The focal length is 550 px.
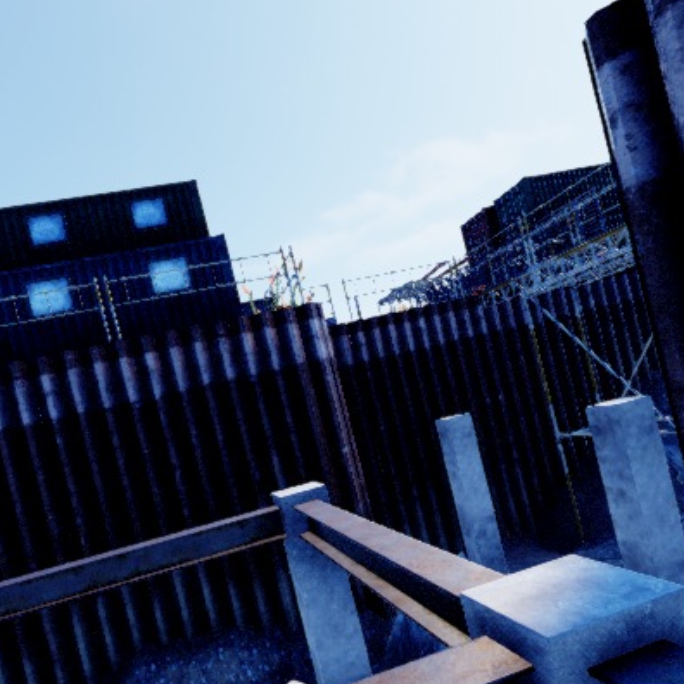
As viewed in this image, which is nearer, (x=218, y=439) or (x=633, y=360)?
(x=218, y=439)

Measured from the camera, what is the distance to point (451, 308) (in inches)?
696

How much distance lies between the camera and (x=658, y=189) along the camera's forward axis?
4.22 meters

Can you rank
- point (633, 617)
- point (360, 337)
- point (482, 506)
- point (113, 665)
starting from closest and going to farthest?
point (633, 617) → point (113, 665) → point (482, 506) → point (360, 337)

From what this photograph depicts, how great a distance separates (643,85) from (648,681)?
391 cm

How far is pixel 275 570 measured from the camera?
35.4 feet

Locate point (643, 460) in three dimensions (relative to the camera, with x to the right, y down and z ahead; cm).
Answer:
(427, 175, 817)

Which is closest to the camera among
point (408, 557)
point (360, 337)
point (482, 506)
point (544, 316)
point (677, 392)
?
point (408, 557)

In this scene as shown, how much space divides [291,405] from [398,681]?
380 inches

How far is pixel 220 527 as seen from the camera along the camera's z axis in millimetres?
6530

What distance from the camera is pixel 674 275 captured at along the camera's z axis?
4.17m

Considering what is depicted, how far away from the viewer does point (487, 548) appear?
12.6 meters

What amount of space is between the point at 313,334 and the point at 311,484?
5.26 meters

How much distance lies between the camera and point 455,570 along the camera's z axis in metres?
3.14

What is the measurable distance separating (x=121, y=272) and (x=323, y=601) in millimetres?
9921

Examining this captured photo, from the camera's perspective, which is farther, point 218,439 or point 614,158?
point 218,439

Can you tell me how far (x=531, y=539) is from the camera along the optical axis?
16753 mm

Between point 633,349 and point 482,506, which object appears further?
point 633,349

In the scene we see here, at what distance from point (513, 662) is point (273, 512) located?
5.08 metres

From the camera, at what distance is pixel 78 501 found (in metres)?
9.95

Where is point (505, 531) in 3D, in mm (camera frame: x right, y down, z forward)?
(4963, 5885, 16871)

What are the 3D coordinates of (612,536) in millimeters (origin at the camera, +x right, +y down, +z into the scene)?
(7312, 5380, 15223)

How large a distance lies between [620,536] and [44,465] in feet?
33.0
